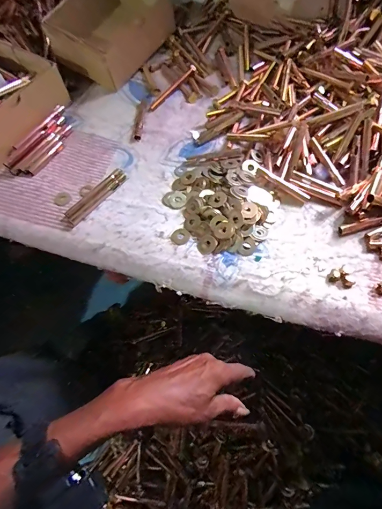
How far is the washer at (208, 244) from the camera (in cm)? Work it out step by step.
Edges: (196, 244), (218, 244)
True span ≈ 2.8 cm
Apparent span = 218 - 196 = 22 px
Focal length ≈ 330 px
Distance from the camera = focal length * true span / apparent span = 330 * 2.8 / 22 = 42.0 cm
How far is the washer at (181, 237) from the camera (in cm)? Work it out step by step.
Edges: (187, 230), (173, 243)
True span ≈ 2.6 cm
Apparent span = sqrt((187 - 173)^2 + (243 - 230)^2) = 19 px
Distance from the camera = focal length * true span / apparent span = 330 * 2.6 / 19 = 45.2 cm
